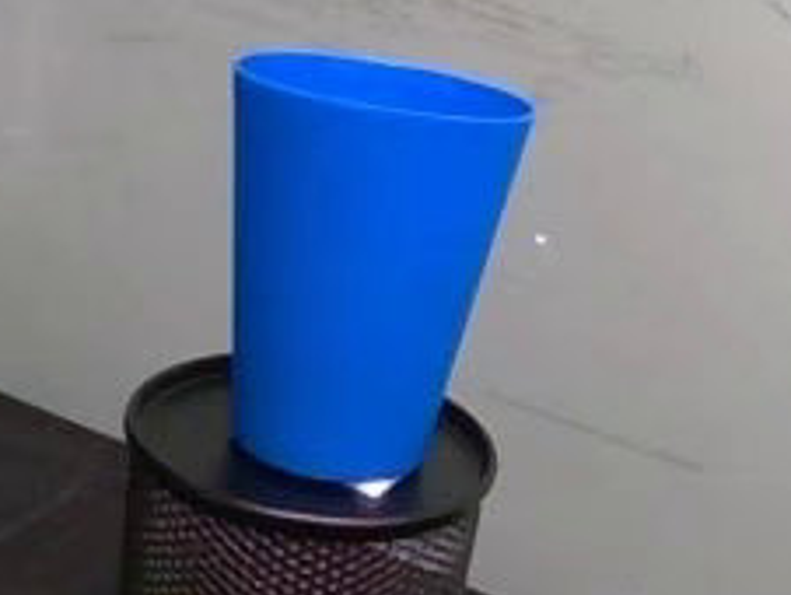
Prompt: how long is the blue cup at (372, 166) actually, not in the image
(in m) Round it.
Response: Around 0.09 m

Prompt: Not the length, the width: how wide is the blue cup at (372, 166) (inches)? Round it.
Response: Around 2 in

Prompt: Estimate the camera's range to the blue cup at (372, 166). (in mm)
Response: Around 260 mm

